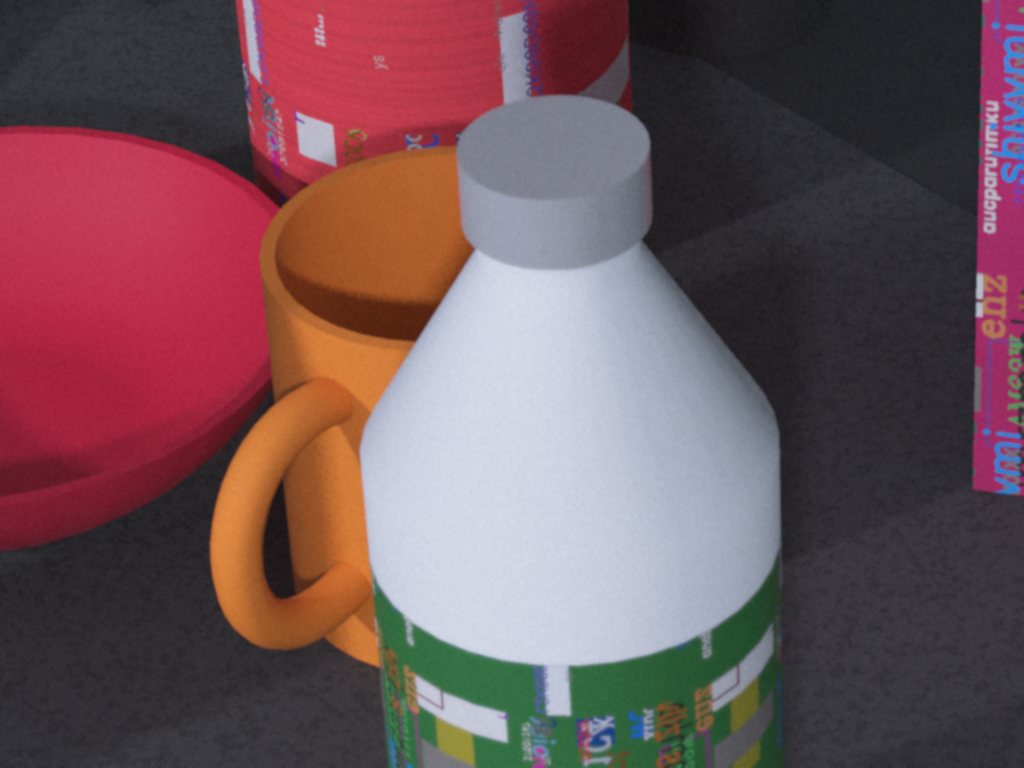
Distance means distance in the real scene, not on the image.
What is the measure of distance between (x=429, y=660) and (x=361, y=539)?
0.148m

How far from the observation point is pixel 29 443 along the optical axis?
87.4cm

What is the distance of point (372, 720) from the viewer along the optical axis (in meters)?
0.799

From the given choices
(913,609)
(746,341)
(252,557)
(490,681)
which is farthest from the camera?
(746,341)

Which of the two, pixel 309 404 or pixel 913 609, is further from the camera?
pixel 913 609

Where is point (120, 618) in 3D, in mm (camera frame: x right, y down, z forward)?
(-81, 49, 830)

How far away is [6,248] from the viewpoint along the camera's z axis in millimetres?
915

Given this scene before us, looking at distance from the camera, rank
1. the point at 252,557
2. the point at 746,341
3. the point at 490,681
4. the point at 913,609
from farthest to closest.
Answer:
the point at 746,341
the point at 913,609
the point at 252,557
the point at 490,681

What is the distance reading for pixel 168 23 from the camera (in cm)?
102.4

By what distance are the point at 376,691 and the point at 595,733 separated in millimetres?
168

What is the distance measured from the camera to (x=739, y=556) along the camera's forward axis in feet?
2.096

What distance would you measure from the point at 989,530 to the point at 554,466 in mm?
236

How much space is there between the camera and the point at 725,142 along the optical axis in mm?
965

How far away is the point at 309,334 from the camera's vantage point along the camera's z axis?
2.530ft

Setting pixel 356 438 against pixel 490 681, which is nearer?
pixel 490 681

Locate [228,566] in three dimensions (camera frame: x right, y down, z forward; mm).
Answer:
(-54, 35, 763)

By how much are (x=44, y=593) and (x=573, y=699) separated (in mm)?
226

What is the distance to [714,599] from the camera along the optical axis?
0.638 metres

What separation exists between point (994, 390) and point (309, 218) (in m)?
0.148

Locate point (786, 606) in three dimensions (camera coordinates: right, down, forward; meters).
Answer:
(0.056, 0.046, 0.822)

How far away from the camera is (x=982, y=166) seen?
31.52 inches

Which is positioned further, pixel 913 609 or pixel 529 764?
pixel 913 609

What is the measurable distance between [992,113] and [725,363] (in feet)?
0.557
